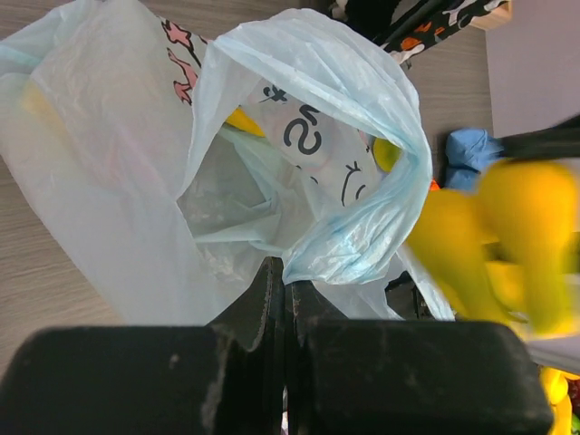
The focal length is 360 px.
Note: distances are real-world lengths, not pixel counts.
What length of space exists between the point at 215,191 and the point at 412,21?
0.283m

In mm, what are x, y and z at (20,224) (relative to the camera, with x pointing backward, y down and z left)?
(-318, 4, 245)

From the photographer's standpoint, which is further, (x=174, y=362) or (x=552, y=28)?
(x=552, y=28)

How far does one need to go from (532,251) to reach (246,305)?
8.9 centimetres

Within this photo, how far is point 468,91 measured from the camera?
0.748 meters

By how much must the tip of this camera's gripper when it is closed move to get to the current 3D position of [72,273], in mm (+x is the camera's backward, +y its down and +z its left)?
(-192, 34, 208)

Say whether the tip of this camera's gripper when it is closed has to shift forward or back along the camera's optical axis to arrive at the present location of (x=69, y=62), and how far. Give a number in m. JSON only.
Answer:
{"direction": "forward", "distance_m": 0.120}

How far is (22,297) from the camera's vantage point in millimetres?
319

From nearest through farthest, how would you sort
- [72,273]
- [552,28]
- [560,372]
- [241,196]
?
[72,273]
[241,196]
[552,28]
[560,372]

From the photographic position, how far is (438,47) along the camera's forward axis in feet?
2.244

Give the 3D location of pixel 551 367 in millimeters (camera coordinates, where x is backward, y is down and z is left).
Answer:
(-852, 358, -631)

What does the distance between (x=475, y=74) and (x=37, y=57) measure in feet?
2.602

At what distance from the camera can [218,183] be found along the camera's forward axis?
0.423m

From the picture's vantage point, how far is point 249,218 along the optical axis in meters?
0.438

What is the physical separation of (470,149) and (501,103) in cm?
23.9

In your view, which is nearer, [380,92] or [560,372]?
[380,92]

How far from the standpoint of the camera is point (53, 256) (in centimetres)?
33.2

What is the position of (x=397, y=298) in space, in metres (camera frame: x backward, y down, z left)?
(-0.615, 0.137, -0.184)

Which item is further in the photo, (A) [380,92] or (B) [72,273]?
(B) [72,273]

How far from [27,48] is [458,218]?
34.4 centimetres

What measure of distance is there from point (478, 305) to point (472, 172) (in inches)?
23.69

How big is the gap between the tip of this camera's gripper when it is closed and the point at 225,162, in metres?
0.301

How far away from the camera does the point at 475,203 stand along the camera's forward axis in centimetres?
12.6

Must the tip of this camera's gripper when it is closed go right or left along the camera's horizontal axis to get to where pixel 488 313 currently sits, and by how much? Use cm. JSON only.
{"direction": "right", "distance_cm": 7.2}

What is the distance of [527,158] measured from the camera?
0.122 meters

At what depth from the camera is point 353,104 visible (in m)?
0.122

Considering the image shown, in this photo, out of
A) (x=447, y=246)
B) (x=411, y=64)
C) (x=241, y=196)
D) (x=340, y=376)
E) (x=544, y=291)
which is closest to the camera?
(x=340, y=376)
